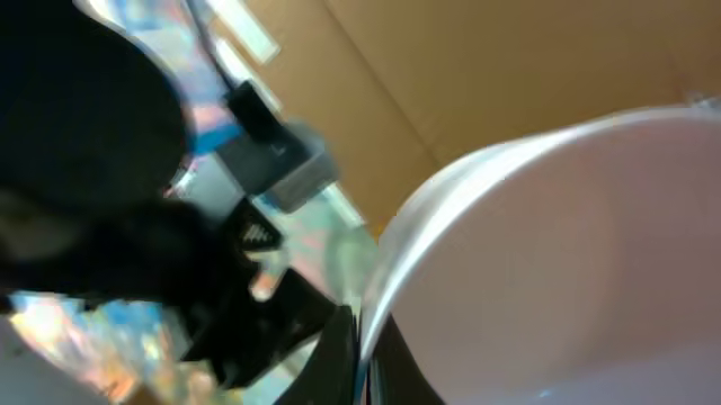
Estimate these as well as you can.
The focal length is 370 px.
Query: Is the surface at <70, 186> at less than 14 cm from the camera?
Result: yes
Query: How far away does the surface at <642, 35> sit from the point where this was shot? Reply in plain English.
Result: The depth of the surface at <642, 35> is 53.6 cm.
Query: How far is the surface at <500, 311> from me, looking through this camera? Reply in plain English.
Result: The depth of the surface at <500, 311> is 12.7 cm.
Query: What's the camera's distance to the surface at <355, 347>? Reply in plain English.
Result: The surface at <355, 347> sits 7.4 cm from the camera.
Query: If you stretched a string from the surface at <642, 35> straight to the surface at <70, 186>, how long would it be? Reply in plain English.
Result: The real-world distance between the surface at <642, 35> and the surface at <70, 186> is approximately 70.8 cm.
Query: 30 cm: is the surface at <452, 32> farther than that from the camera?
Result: yes
